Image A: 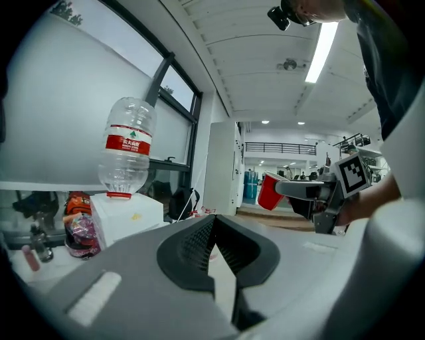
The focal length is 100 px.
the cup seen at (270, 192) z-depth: 0.20 m
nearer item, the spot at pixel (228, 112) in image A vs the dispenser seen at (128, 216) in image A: the dispenser seen at (128, 216) in image A
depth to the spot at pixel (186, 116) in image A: 1.38 m
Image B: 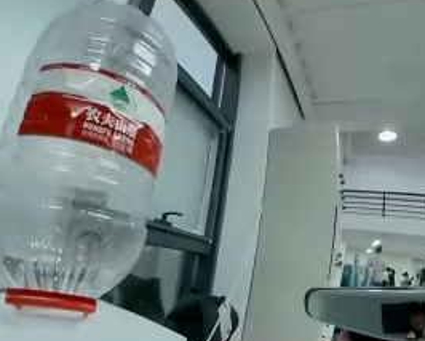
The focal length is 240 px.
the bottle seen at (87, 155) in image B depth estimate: 0.25 m
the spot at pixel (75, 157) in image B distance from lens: 0.24 m
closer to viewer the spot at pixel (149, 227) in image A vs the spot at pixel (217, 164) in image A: the spot at pixel (149, 227) in image A
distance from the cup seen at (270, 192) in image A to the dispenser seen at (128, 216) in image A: 0.46 m
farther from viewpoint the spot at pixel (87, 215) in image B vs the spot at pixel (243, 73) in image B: the spot at pixel (243, 73) in image B
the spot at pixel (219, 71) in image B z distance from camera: 1.90 m
